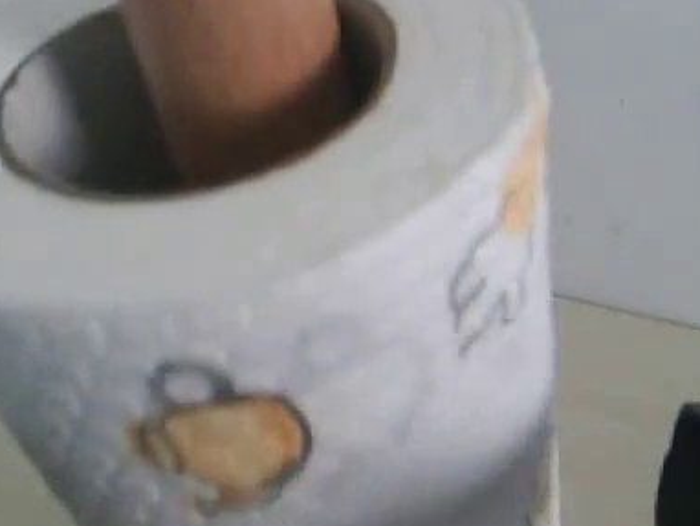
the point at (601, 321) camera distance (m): 0.418
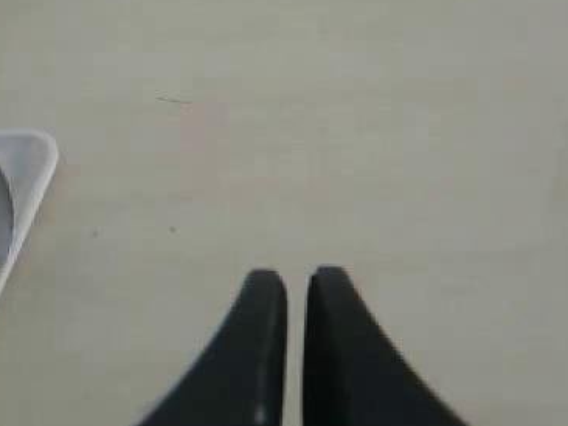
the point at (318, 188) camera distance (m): 0.394
